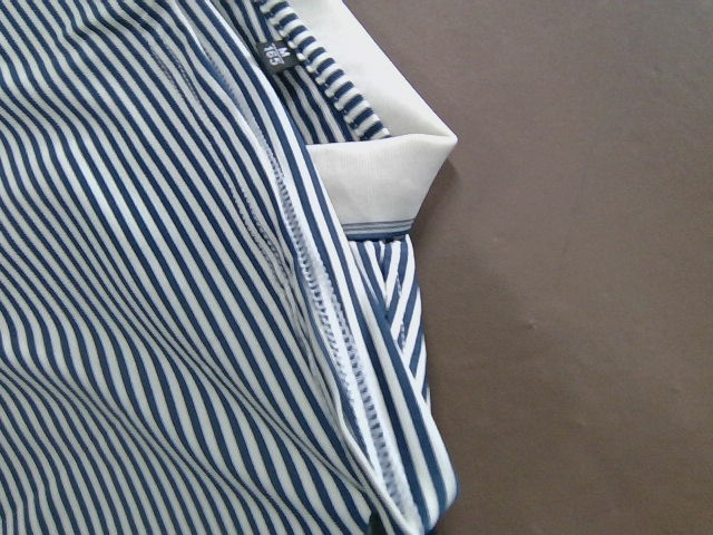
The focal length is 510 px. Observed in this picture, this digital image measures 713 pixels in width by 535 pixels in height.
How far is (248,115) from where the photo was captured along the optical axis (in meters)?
0.20

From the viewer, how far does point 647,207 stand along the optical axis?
198mm

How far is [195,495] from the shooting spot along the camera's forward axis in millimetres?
204

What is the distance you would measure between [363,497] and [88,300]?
14.0 cm

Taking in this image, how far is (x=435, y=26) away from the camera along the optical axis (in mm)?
215

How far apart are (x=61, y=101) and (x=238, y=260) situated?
0.11 m

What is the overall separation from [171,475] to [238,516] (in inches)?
1.32

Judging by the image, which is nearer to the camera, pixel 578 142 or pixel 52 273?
pixel 578 142

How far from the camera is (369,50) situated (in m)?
0.21

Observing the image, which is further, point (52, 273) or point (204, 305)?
point (52, 273)

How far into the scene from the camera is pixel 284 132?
0.20 meters

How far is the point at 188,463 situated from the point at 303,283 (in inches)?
3.54

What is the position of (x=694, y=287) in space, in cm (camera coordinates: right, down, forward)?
(12.6, 0.8, 19.3)

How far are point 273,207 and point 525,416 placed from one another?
0.12 metres

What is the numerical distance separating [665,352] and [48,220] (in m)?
0.26

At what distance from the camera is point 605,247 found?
0.20 meters

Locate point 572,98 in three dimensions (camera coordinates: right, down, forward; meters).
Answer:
(0.085, -0.067, 0.205)

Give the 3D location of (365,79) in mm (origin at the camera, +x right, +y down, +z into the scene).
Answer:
(3, -75, 208)

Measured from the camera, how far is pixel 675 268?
0.638 ft

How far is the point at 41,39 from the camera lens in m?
0.23
